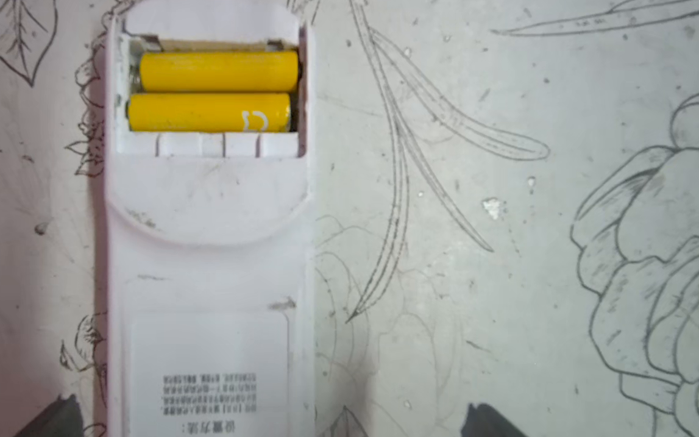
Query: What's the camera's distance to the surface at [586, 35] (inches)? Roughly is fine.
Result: 6in or so.
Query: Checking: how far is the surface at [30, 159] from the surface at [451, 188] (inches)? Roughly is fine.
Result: About 5in apart.
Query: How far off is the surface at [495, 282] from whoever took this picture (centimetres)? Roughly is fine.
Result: 14cm, roughly.
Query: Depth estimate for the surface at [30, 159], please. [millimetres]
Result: Estimated at 105mm.
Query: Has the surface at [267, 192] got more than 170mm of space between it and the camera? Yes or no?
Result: No
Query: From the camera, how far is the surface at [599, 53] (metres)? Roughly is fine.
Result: Somewhere near 0.14m.
